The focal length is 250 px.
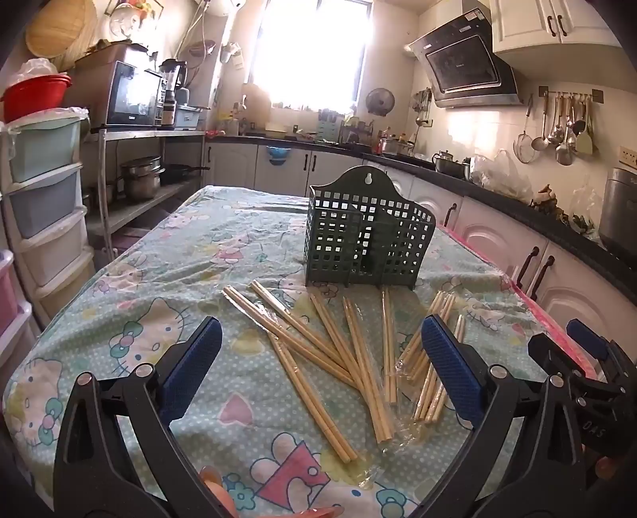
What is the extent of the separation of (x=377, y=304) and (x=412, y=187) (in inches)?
38.33

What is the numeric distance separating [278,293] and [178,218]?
33.0cm

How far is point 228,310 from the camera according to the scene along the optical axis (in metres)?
0.26

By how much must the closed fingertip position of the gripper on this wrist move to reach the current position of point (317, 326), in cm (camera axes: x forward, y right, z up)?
(12.9, 0.0, -4.3)

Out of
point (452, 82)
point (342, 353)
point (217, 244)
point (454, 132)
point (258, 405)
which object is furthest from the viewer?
point (454, 132)

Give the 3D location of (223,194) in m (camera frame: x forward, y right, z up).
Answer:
(0.656, -0.271, 0.173)

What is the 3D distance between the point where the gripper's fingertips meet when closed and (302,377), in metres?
0.09

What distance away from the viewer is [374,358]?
0.733 feet

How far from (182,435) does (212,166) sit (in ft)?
6.27

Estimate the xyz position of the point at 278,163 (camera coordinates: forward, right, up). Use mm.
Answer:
(1726, -290, 675)

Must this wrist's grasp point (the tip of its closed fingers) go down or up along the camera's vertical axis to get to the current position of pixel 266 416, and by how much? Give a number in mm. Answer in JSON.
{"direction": "down", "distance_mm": 87}

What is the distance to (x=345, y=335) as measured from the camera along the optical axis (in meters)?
0.25

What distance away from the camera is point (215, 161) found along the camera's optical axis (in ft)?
5.52

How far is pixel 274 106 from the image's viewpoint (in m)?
2.06

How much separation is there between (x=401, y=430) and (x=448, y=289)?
0.927 feet

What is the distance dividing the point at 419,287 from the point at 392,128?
7.621ft

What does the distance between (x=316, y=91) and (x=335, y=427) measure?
259.6cm

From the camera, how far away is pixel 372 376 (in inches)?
7.58

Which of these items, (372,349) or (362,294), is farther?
(362,294)

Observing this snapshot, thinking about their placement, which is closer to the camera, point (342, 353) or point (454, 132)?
point (342, 353)

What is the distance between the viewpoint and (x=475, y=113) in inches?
47.67

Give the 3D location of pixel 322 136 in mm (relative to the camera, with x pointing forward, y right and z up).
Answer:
(2173, 45, 1137)

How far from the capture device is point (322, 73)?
198.8 cm

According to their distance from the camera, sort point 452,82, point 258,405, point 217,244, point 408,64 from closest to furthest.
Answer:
1. point 258,405
2. point 217,244
3. point 452,82
4. point 408,64

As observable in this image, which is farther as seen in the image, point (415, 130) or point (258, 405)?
point (415, 130)

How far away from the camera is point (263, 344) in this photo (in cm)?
22.3

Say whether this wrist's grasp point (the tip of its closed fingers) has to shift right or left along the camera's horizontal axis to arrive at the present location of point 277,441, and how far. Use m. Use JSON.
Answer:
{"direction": "left", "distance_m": 0.028}
